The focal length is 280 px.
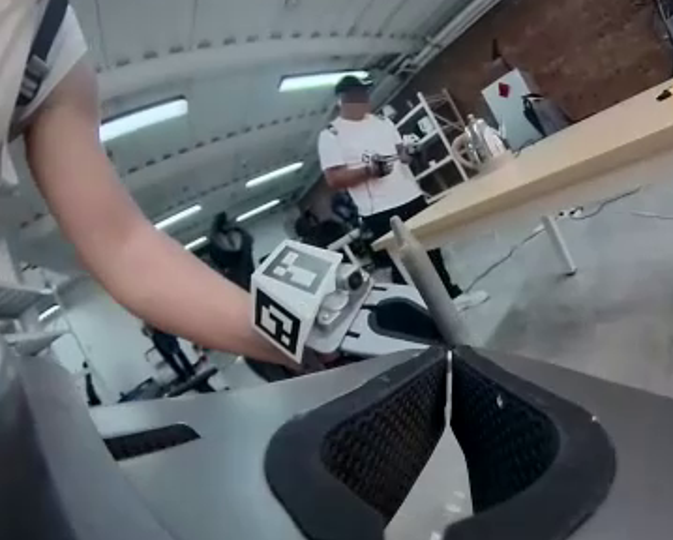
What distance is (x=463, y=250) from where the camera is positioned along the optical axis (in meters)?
2.526

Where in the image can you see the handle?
(420, 284)

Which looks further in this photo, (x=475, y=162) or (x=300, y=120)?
(x=300, y=120)

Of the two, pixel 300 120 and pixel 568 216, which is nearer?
pixel 568 216

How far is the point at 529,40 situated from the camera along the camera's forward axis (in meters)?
1.837

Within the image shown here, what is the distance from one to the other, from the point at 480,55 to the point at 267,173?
12.866 feet

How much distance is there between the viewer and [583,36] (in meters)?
1.380

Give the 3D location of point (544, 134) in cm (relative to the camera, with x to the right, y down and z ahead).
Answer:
(154.7, -103.0, 159.9)

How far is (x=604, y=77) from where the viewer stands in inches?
56.79

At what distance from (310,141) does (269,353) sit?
5.150m

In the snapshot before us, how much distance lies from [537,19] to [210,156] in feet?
14.371

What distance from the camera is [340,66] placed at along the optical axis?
3.000m

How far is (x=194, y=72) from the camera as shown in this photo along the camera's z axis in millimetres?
2051

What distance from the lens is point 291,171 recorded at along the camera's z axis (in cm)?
522.5

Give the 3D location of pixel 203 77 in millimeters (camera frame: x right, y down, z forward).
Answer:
(-1266, -1537, 2181)

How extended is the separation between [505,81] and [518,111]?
0.332 meters

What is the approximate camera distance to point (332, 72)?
8.472 ft
